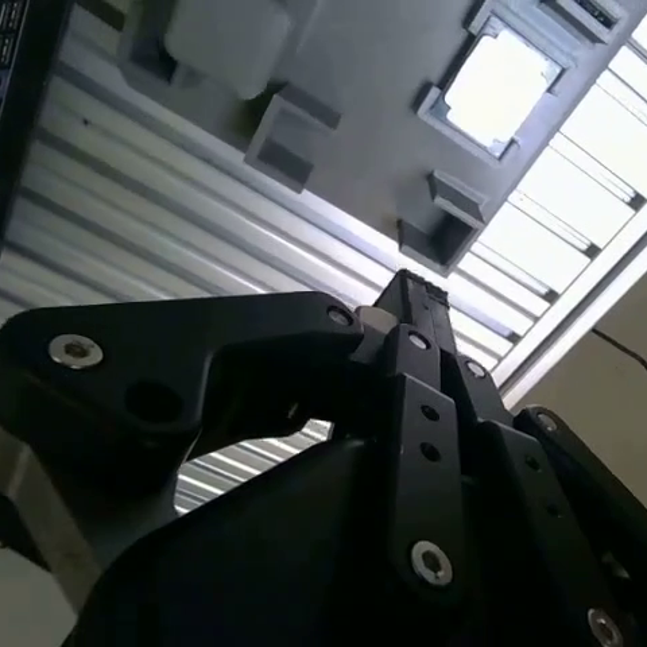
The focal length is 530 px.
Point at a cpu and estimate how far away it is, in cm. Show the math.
Pixel: (500, 84)
Edges: (464, 65), (529, 113)
Apparent size = √((529 − 464)² + (113 − 65)²) = 81 px
Physical size ≈ 4.2 cm
Depth = focal length × physical size / apparent size = 530 × 4.2 / 81 = 27.5 cm
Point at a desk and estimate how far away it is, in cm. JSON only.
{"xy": [612, 135], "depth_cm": 30.7}
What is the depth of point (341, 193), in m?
0.316
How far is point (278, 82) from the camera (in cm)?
28.3
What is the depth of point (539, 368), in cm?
39.1
